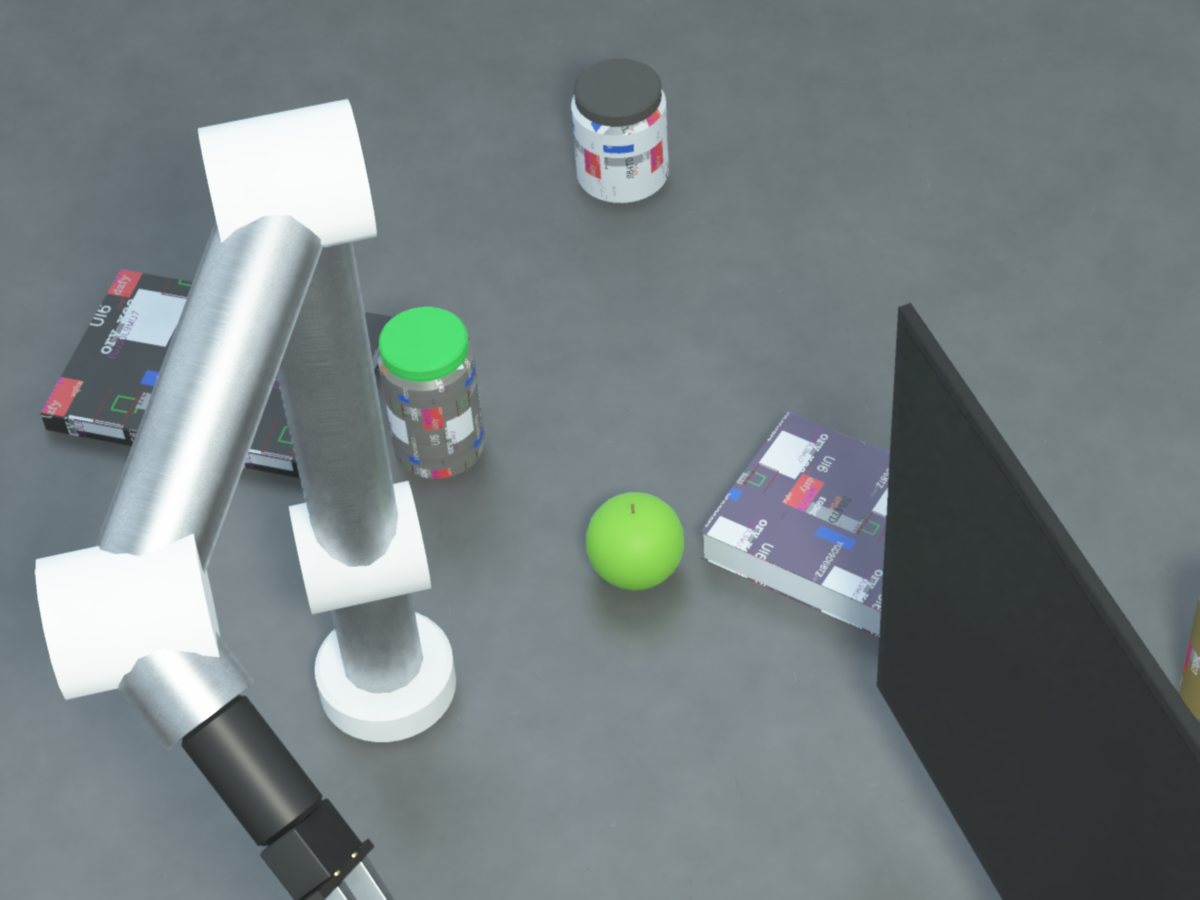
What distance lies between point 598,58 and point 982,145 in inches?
14.41

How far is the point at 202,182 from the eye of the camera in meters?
2.221

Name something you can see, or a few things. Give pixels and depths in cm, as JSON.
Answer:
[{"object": "jar", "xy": [620, 130], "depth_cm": 210.7}]

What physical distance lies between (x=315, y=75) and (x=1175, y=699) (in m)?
1.290

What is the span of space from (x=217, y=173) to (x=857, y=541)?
70.6cm

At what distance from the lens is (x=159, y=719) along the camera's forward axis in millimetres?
1307

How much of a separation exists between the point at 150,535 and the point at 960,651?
505 millimetres

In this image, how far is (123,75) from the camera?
232.1 cm

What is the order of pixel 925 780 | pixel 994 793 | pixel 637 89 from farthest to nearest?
pixel 637 89, pixel 925 780, pixel 994 793

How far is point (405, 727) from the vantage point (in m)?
1.810

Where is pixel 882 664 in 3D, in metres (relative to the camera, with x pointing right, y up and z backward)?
(0.190, -0.145, -1.679)

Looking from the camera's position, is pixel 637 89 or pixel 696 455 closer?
pixel 696 455

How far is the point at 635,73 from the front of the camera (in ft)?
6.981

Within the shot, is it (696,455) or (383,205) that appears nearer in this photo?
(696,455)

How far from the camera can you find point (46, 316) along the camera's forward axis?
2.123m

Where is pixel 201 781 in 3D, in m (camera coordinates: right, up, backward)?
(-0.289, -0.241, -1.809)

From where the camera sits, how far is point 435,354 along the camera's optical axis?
1.893 meters

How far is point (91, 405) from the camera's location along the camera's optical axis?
6.646ft
